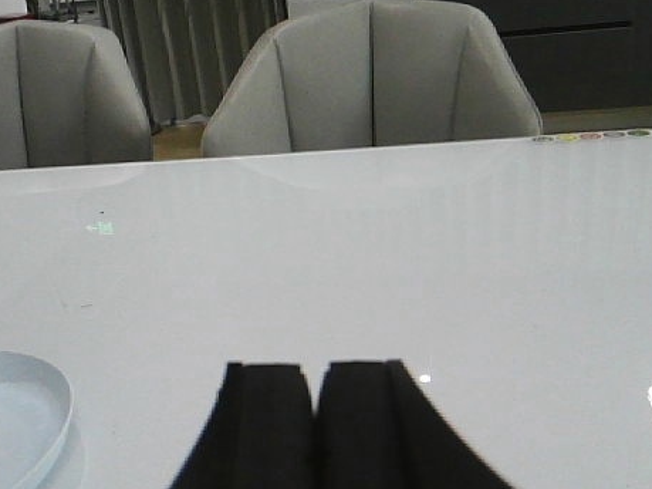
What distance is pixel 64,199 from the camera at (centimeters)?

Estimated at 81.2 cm.

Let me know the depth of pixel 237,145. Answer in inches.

Depth: 39.8 in.

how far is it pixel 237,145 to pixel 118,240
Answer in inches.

Estimated: 14.2 in.

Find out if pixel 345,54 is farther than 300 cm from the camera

No

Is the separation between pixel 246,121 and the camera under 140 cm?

Yes

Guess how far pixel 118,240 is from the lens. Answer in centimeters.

Pixel 118,240 sits about 68.7 cm away.

